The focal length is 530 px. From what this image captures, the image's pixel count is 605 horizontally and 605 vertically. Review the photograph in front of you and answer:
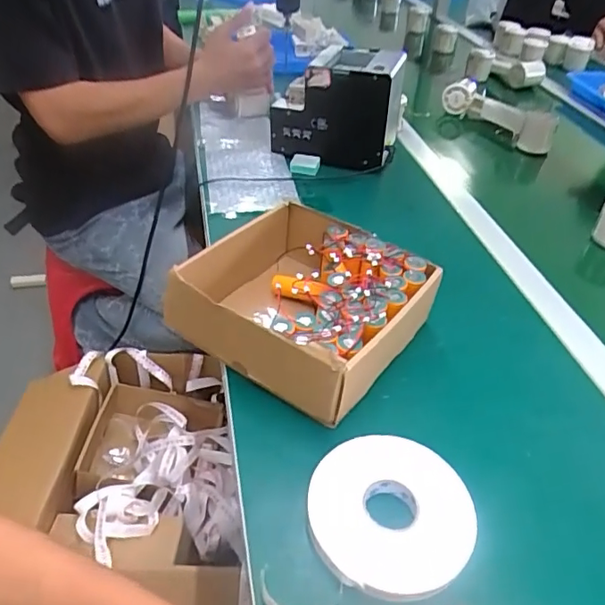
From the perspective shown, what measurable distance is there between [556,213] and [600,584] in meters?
1.30

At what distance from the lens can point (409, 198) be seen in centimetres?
83.2

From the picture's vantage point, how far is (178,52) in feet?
3.58

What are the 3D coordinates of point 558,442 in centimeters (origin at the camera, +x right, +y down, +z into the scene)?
(22.1, 12.1, 46.1)

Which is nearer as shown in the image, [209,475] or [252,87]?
[209,475]

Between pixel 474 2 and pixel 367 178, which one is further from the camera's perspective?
pixel 474 2

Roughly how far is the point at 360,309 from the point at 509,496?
19.4 cm

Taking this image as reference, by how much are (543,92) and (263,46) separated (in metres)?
0.67

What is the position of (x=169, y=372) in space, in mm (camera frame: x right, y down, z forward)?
(-238, 125, 950)

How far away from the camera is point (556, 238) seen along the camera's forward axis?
1600mm

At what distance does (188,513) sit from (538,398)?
532 mm

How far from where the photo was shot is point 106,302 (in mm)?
1106

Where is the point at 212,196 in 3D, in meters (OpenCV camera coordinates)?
(-0.127, -0.150, 0.755)

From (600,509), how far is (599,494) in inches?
0.45

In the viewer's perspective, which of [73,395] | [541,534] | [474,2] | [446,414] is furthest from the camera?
[474,2]

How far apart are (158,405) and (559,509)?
0.68 metres

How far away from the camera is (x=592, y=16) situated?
127.9cm

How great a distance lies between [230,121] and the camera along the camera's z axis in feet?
3.00

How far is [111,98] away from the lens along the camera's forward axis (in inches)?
32.36

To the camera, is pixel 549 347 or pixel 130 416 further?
pixel 130 416

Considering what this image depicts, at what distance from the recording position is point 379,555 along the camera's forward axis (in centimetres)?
36.3

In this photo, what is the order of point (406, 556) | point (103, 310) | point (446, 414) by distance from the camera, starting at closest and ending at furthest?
point (406, 556)
point (446, 414)
point (103, 310)

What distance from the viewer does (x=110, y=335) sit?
3.688 ft
